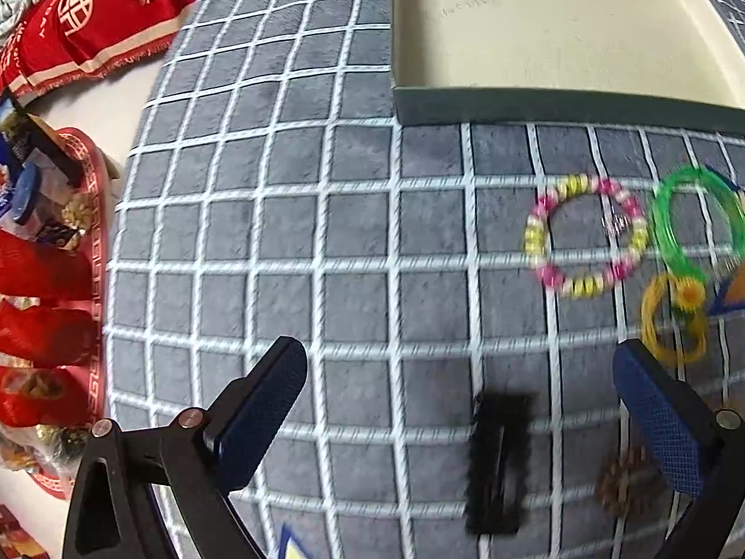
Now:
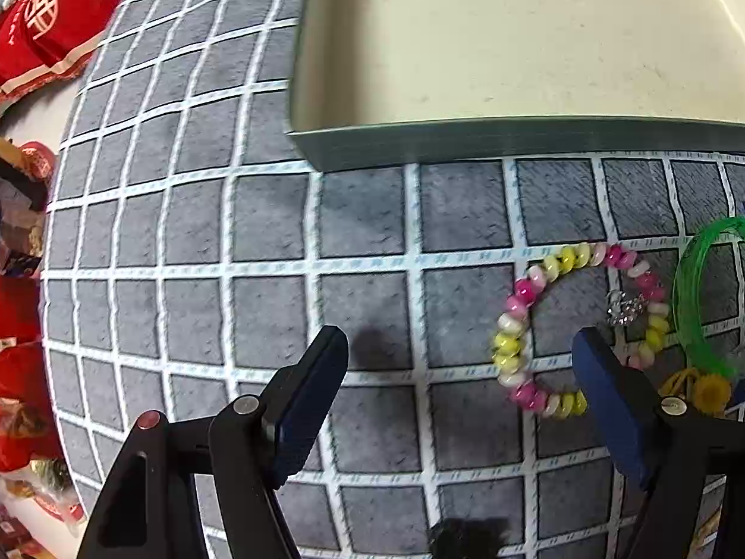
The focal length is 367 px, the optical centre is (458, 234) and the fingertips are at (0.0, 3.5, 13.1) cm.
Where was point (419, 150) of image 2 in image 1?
[472, 114]
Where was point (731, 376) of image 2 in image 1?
[704, 280]
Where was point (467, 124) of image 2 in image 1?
[512, 90]
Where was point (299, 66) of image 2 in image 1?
[394, 48]
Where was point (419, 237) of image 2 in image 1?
[472, 167]
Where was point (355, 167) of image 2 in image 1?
[427, 123]
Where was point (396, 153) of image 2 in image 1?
[458, 113]
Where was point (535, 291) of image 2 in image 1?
[552, 205]
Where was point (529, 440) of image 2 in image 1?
[551, 315]
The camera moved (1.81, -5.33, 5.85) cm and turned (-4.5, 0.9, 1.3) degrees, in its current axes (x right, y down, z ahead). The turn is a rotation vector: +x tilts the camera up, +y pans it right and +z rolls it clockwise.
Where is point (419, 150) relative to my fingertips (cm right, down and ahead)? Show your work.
In image 1: (472, 114)
Lens distortion: too large to triangulate
Estimated depth ~ 13.1 cm
Right of the camera = (x - centre x) * depth / focal length = (419 - 458) * 13.1 / 367 = -1.4 cm
Down from the camera = (y - centre y) * depth / focal length = (150 - 234) * 13.1 / 367 = -3.0 cm
From the fingertips = (right, down, depth) - fingertips = (-1.4, -3.0, 13.1) - (0.0, 3.5, 13.1) = (-1.4, -6.5, 0.0) cm
Would the fingertips close on that exact spot? no
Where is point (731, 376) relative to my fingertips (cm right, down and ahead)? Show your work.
In image 1: (704, 280)
Lens distortion: too large to triangulate
Estimated depth ~ 12.3 cm
Right of the camera ~ 12.4 cm
Down from the camera ~ 6.4 cm
From the fingertips = (right, down, depth) - fingertips = (12.4, 6.4, 12.3) - (0.0, 3.5, 13.1) = (12.4, 2.9, -0.8) cm
Would the fingertips close on that exact spot? no
